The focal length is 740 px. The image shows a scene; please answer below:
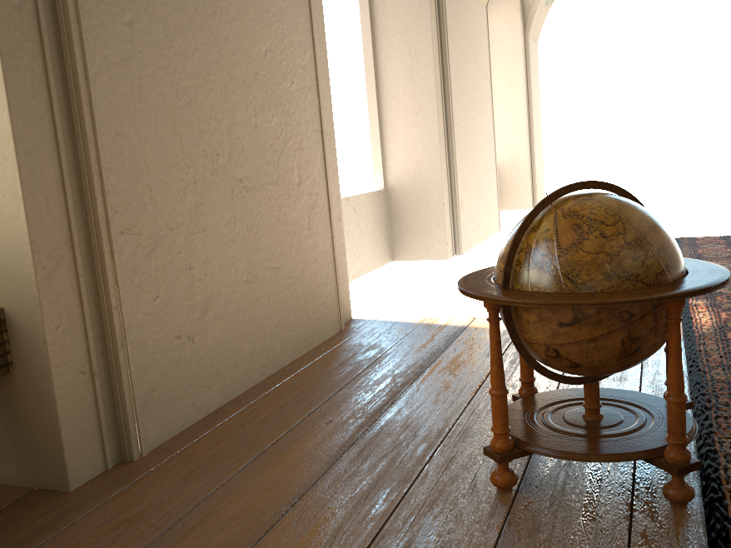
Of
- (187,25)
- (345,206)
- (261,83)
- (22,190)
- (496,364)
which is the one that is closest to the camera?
(496,364)

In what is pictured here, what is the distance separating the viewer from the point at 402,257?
11.5m

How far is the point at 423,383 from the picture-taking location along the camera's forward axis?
534 centimetres

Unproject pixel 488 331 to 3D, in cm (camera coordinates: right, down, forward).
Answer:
(111, 52, 668)

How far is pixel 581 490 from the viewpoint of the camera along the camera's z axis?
138 inches

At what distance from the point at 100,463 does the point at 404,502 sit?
1840 millimetres

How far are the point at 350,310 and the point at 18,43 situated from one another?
4.49 meters

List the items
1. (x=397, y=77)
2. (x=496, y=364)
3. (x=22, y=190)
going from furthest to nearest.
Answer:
(x=397, y=77), (x=22, y=190), (x=496, y=364)

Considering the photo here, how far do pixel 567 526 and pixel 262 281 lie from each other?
10.8ft

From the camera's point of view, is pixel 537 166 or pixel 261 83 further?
pixel 537 166

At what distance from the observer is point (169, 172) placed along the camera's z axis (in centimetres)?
475

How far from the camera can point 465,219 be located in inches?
469

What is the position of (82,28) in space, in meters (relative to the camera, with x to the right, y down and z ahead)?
(-1.55, -1.34, 4.04)

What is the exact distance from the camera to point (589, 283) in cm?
323

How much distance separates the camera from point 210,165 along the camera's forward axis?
5180mm

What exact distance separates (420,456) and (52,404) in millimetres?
2008

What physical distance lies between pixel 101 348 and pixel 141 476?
77 centimetres

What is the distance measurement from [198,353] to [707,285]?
322 centimetres

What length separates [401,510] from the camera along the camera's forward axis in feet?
11.4

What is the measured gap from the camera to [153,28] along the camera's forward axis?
4.64 meters

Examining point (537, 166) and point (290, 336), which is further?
point (537, 166)

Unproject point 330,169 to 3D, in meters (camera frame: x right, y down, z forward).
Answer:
(-0.35, -1.03, 7.28)

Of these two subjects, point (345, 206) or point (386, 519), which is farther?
point (345, 206)
